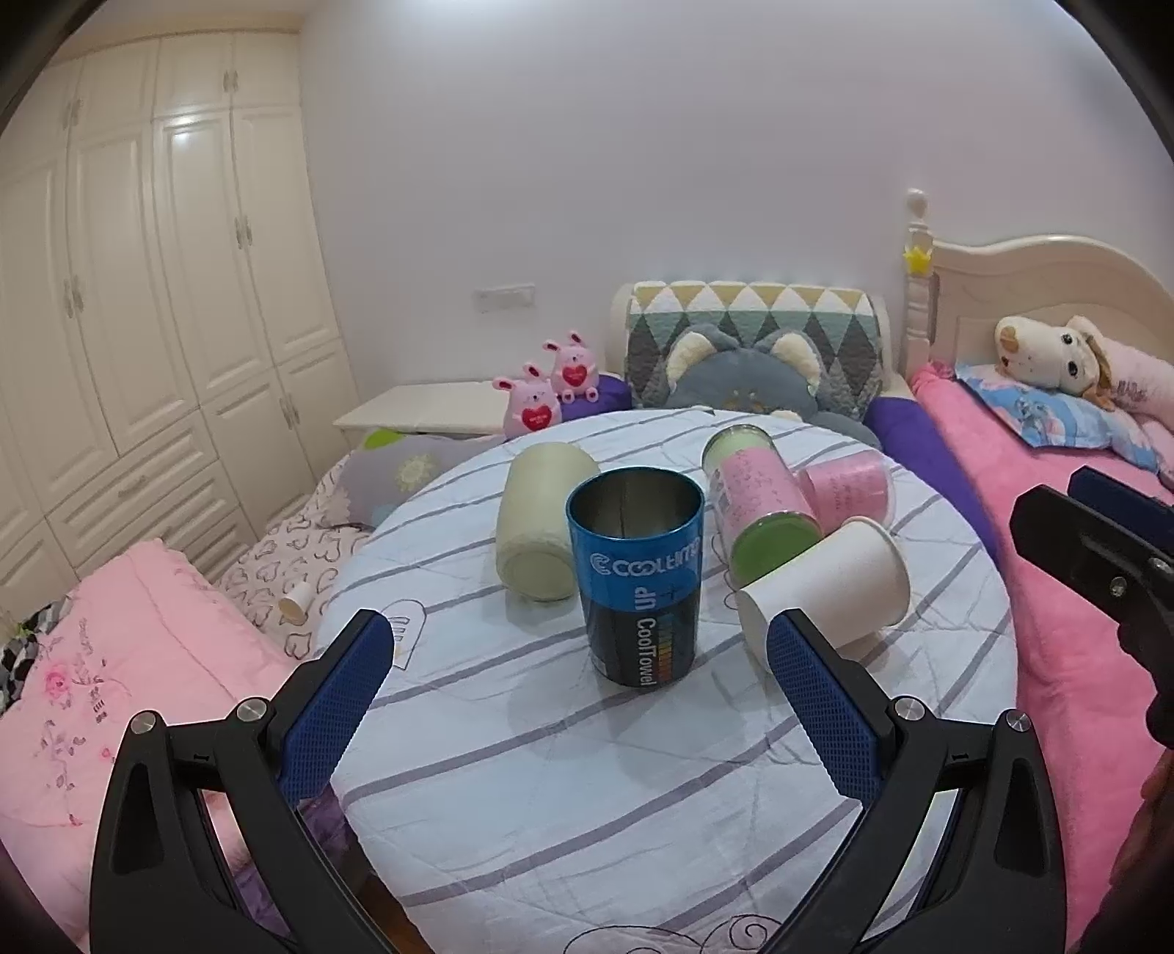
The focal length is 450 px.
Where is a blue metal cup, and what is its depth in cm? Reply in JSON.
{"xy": [637, 521], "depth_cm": 25.7}
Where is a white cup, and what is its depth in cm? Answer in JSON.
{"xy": [850, 584], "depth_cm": 20.4}
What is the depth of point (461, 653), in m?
0.276
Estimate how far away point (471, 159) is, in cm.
121.5
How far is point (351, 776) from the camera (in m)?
0.193
